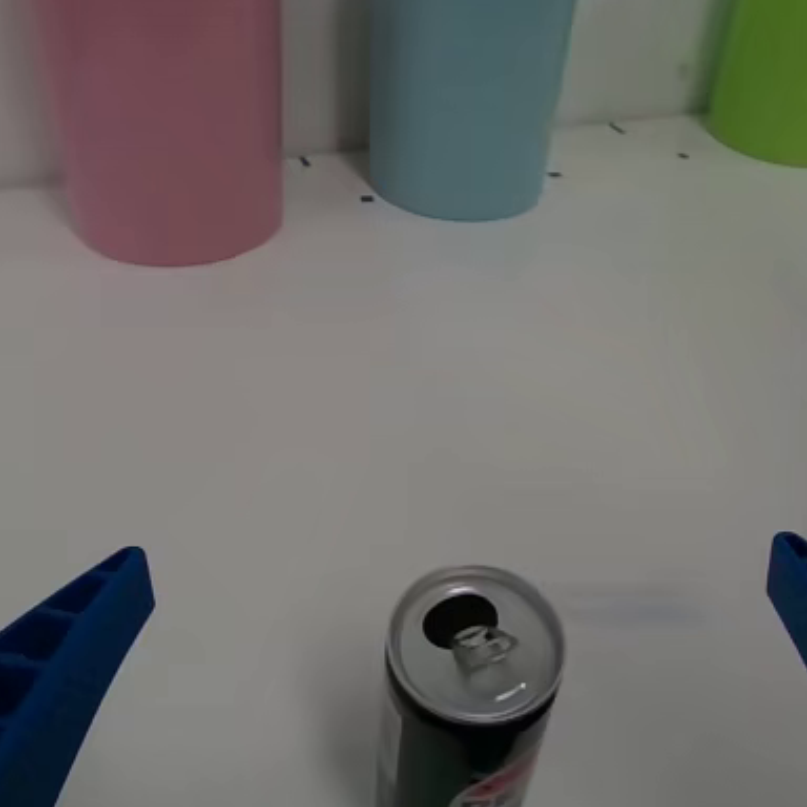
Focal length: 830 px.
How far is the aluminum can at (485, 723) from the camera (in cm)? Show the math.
Actual span ~ 4.8 cm
Opposite edges: (382, 715), (545, 728)
Apparent span = sqrt((545 - 382)**2 + (728 - 715)**2) = 164 px
Depth = focal length * actual span / apparent span = 830 * 4.8 / 164 = 24.3 cm
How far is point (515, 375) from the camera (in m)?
0.506
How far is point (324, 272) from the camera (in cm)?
58.3
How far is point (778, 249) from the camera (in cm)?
67.5
